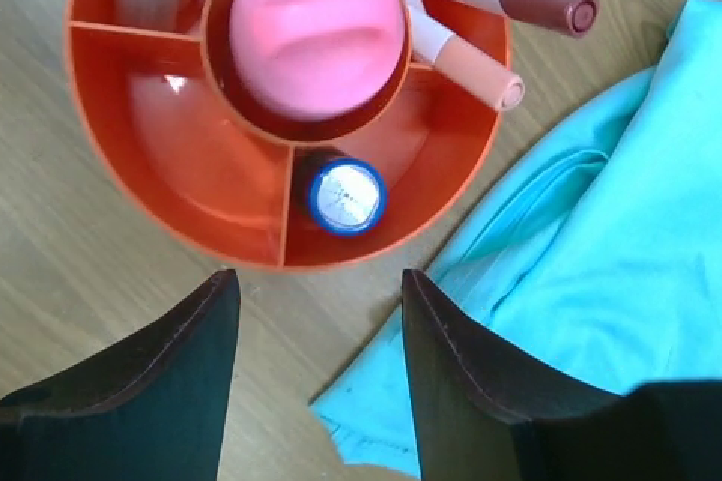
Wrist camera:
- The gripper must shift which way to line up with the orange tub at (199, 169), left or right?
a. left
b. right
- a. left
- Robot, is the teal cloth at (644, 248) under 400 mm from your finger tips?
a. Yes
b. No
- a. Yes
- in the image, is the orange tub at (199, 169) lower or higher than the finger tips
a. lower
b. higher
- b. higher
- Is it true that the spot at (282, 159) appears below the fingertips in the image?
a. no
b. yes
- a. no
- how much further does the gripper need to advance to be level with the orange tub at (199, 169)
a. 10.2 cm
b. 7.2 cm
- a. 10.2 cm
